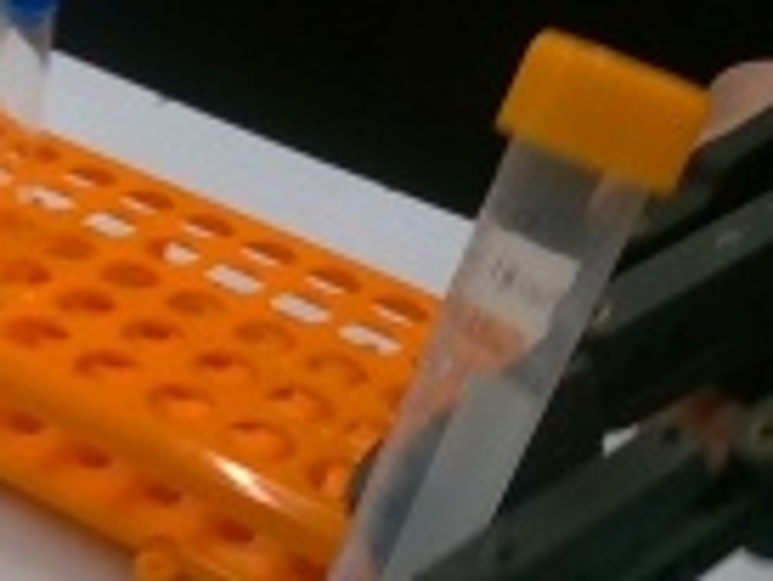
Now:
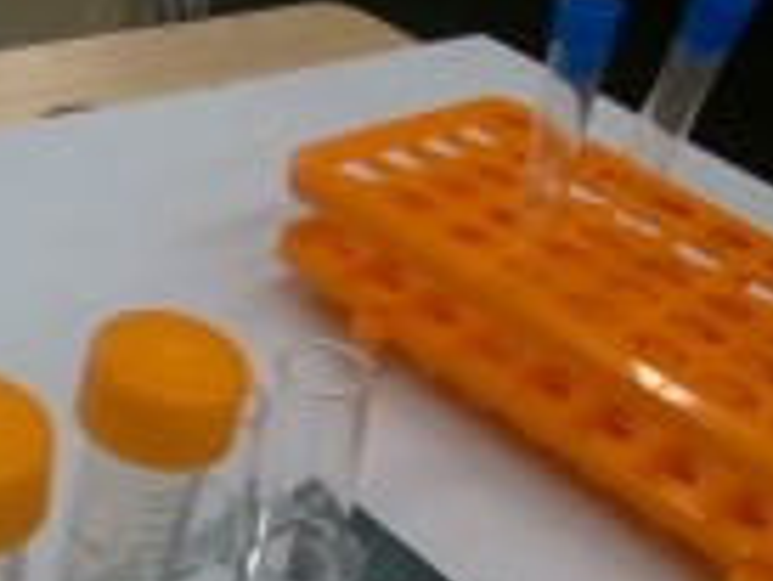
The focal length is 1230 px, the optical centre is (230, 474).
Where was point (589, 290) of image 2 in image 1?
out of view
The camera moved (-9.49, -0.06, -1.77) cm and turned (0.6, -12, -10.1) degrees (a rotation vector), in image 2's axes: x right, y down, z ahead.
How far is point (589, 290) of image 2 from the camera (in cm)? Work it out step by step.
Match in image 1: out of view, so can't triangulate
Depth ≈ 35.8 cm
